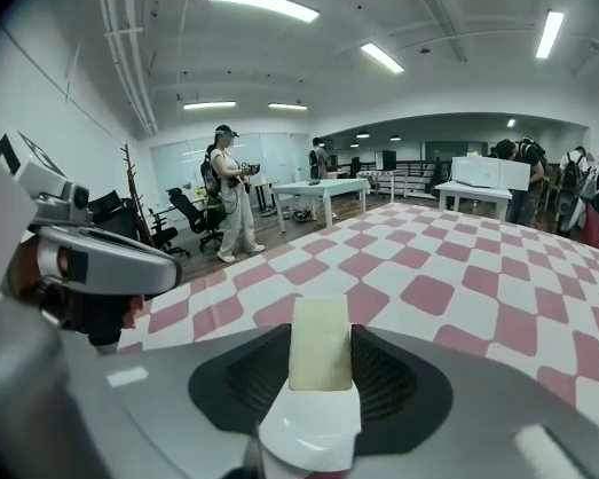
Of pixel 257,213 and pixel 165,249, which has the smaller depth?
pixel 165,249

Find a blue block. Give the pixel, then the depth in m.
no blue block in this image

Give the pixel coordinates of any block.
322,344

